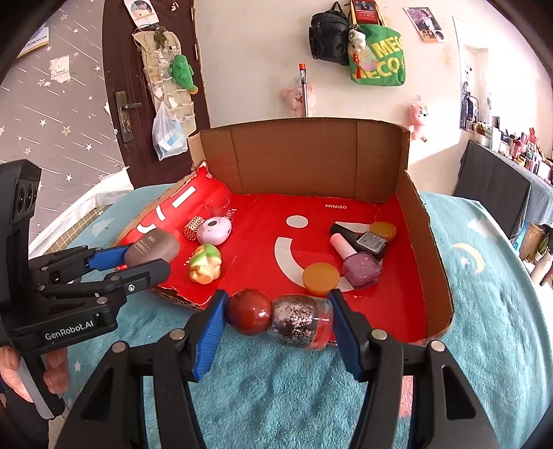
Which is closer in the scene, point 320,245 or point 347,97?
point 320,245

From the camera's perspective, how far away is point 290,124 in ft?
0.966

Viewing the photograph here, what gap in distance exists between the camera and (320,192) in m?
0.355

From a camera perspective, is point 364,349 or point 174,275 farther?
point 174,275

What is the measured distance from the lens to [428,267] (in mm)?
153

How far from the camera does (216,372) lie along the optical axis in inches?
6.08

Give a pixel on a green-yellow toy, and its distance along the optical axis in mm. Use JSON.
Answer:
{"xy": [205, 264], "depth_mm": 216}

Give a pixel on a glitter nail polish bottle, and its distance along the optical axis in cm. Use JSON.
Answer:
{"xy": [298, 321], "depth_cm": 9.4}

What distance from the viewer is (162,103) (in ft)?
2.685

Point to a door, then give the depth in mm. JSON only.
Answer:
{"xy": [138, 86], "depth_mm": 655}

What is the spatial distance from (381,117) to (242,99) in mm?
908

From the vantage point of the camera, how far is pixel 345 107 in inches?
41.56

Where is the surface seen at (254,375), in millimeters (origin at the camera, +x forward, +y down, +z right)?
(152, 115, -19)

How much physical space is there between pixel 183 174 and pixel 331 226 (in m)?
1.160

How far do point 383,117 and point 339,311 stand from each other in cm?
136.8

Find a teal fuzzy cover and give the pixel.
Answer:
(484, 276)

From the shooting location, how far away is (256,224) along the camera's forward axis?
0.314 meters

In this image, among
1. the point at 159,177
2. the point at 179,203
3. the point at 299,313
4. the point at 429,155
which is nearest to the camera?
the point at 299,313

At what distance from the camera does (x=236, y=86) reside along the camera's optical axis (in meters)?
1.118

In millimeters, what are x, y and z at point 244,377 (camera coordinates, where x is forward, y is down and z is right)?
(152, 117, -27)

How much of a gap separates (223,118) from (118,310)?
60.24 inches
